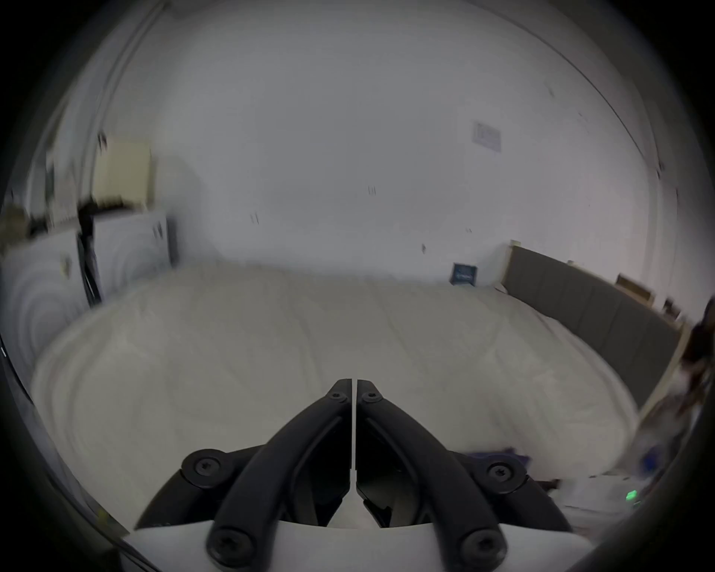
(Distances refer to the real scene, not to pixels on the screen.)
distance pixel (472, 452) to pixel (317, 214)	1132 mm
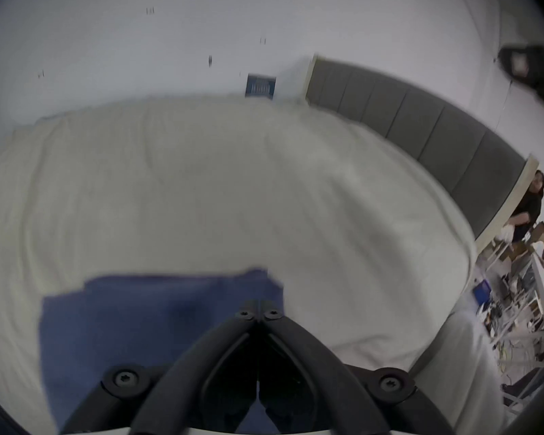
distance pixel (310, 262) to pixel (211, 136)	335 mm
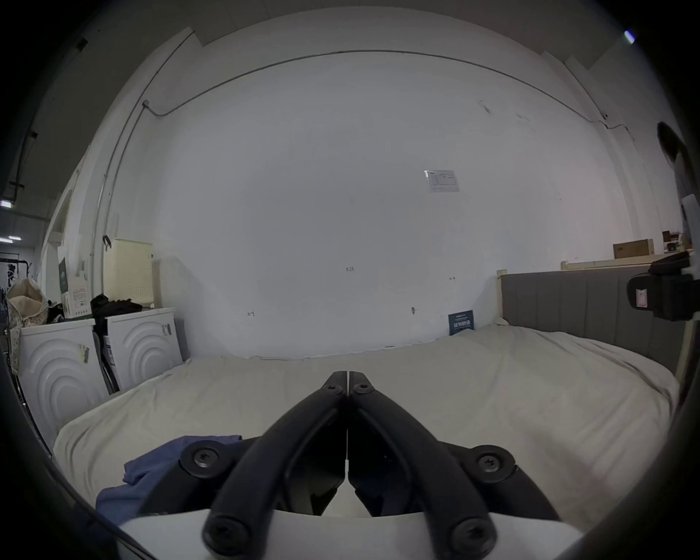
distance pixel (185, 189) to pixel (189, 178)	90 mm
